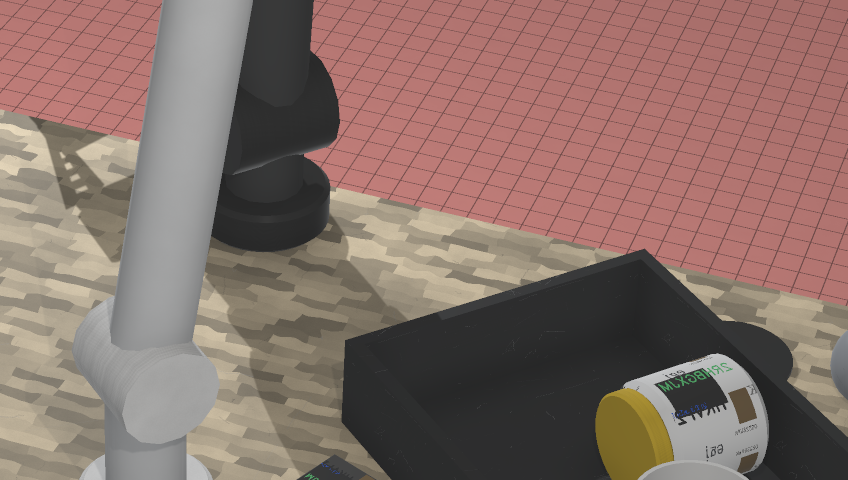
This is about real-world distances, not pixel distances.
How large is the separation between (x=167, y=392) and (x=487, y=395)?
0.33m

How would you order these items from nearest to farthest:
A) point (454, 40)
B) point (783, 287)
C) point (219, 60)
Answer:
1. point (219, 60)
2. point (783, 287)
3. point (454, 40)

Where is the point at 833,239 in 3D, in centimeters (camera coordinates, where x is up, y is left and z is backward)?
(0.1, -54.9, -382.9)

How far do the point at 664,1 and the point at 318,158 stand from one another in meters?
0.70

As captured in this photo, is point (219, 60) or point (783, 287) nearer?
point (219, 60)

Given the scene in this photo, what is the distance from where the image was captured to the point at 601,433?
2.04m

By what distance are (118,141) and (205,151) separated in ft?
1.95

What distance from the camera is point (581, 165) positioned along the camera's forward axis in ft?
12.94

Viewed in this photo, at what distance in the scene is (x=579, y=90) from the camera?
410.6cm

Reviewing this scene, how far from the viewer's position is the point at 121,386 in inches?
73.75

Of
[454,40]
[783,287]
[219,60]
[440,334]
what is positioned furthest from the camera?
[454,40]

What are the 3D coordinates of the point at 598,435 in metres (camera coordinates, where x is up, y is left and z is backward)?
(-0.140, -0.125, -2.044)

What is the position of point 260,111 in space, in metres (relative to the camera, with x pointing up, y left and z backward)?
(0.099, 0.126, -2.207)

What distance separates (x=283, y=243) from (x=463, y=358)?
22.2cm

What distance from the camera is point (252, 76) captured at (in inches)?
86.52

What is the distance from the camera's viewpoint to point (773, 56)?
4212mm

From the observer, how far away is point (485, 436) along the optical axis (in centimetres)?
208.8

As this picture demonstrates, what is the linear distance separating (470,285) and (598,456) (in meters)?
0.23

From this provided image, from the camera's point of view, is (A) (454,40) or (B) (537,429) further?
(A) (454,40)

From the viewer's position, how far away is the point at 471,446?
6.816 feet

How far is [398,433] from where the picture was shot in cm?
201.6

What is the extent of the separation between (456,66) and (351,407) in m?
2.10
